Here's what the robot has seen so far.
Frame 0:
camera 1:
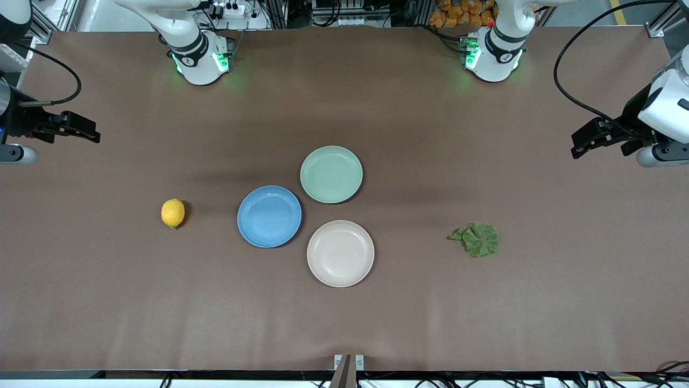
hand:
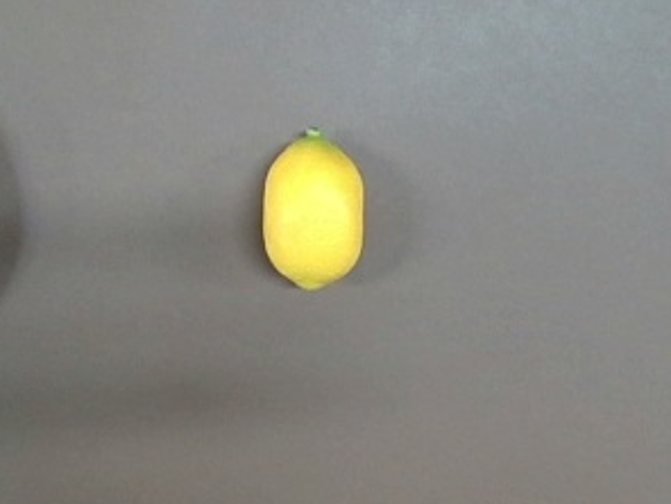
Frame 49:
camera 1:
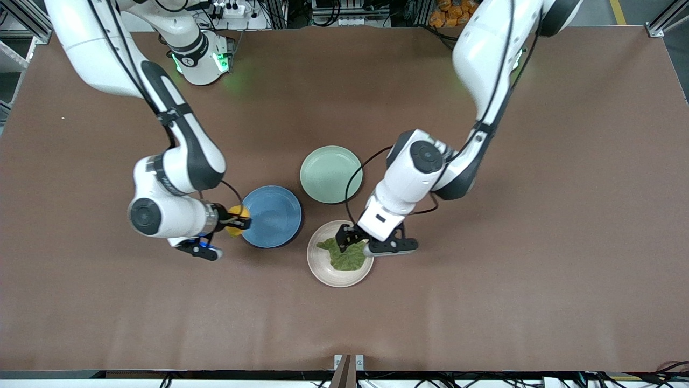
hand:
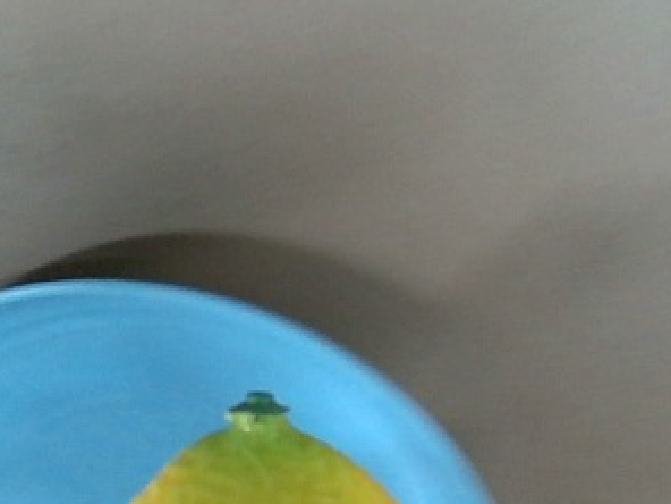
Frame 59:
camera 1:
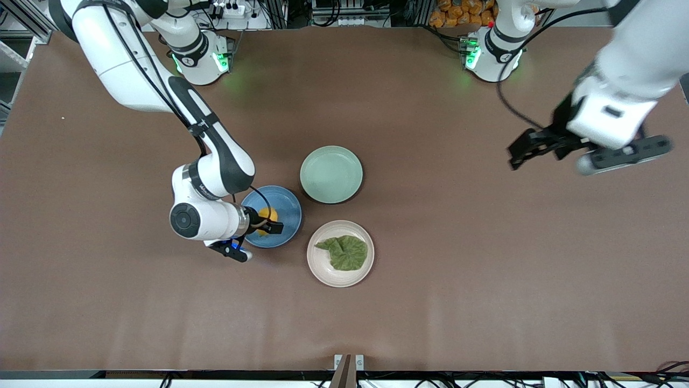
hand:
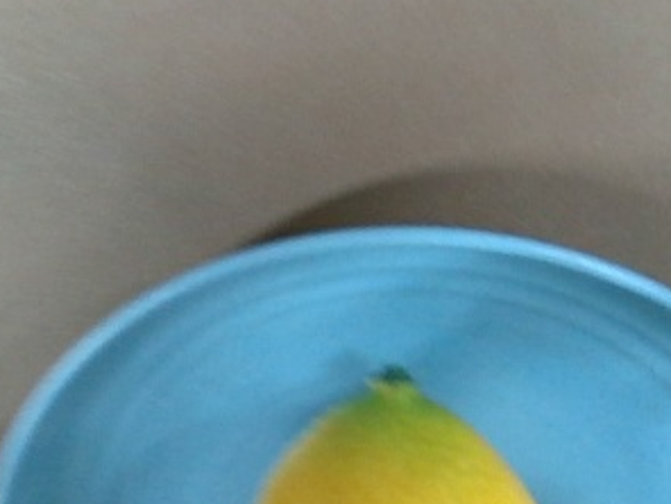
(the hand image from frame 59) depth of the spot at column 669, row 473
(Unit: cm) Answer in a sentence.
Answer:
The camera sees the spot at column 669, row 473 at a depth of 19.1 cm.
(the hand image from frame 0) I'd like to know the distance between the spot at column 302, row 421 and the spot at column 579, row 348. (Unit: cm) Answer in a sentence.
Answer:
distance from the spot at column 302, row 421 to the spot at column 579, row 348 is roughly 19.3 cm
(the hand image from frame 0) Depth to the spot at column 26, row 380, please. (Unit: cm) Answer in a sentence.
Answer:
The spot at column 26, row 380 has a depth from the camera of 59.1 cm.
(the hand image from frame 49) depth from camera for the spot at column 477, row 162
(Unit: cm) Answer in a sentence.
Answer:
The camera is separated from the spot at column 477, row 162 by 21.9 cm.
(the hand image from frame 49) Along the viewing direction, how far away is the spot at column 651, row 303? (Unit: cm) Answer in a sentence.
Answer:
The z-distance from the camera to the spot at column 651, row 303 is 22.4 cm.
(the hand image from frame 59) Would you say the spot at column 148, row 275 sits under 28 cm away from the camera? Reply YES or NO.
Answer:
YES.
